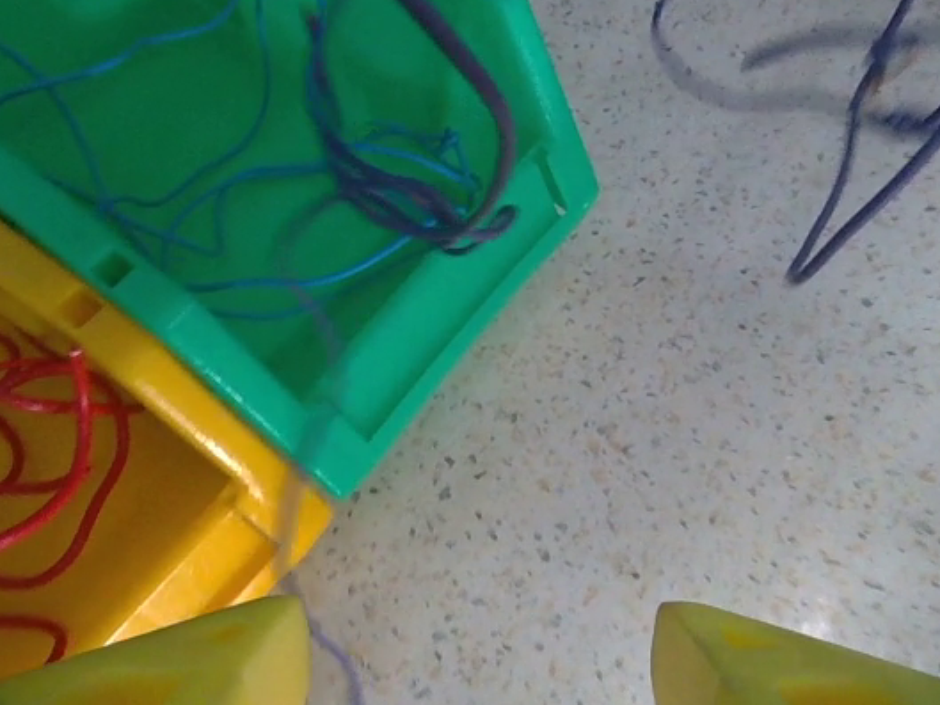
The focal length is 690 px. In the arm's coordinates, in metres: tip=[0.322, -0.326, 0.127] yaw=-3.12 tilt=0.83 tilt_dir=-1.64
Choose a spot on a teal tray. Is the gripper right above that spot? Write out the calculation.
Teal tray: pixel (182, 100)
Where the gripper would land: (441, 636)
Error right in the picture: about -0.094 m
Error up in the picture: about 0.173 m
Picture right, in the arm's axes = (cos(yaw), sin(yaw)) = (cos(-3.12), sin(-3.12)) = (-1.000, -0.022)
Picture up, in the arm's axes = (-sin(yaw), cos(yaw)) = (0.022, -1.000)
Move = error right * picture right + error up * picture up = -0.094 * (-1.000, -0.022) + 0.173 * (0.022, -1.000) = (0.098, -0.171) m
Target = tip + move = (0.322, -0.326) + (0.098, -0.171) = (0.420, -0.497) m
Length of the move = sqrt(0.098^2 + (-0.171)^2) = 0.197 m
Lined up (within 0.02 m)? 0.197 >= 0.02, so no
